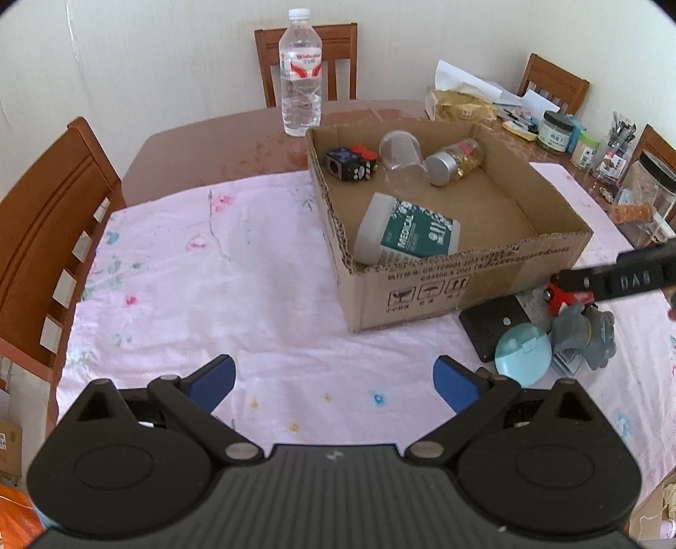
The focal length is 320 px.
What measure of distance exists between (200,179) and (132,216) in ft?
0.371

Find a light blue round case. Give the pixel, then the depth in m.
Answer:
(524, 353), 0.211 m

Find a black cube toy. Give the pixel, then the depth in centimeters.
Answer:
(351,163), 35.2 centimeters

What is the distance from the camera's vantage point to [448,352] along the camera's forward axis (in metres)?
0.243

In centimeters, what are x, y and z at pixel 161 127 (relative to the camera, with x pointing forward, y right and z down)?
(106.6, -72.9, -65.8)

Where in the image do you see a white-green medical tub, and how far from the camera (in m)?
(408, 235), 0.248 m

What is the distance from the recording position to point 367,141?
37.7 cm

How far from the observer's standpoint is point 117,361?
0.229 meters

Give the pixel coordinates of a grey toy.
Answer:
(587,332)

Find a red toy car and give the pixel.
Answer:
(564,296)

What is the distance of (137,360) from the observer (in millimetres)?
232

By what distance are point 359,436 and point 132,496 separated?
188mm

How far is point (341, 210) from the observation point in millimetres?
337

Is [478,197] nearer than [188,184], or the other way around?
[478,197]

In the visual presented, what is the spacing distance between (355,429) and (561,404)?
0.161 meters

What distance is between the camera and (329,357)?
0.794 ft

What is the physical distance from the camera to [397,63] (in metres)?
1.088

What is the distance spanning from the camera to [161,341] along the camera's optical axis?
0.805ft

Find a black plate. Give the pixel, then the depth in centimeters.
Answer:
(494, 327), 24.8 centimeters

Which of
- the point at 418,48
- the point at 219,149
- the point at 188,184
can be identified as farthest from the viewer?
the point at 418,48

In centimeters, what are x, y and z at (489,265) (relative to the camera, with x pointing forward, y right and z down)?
(22.2, 11.9, -1.4)

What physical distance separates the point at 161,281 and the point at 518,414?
0.316 m

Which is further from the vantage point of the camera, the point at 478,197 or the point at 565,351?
the point at 478,197
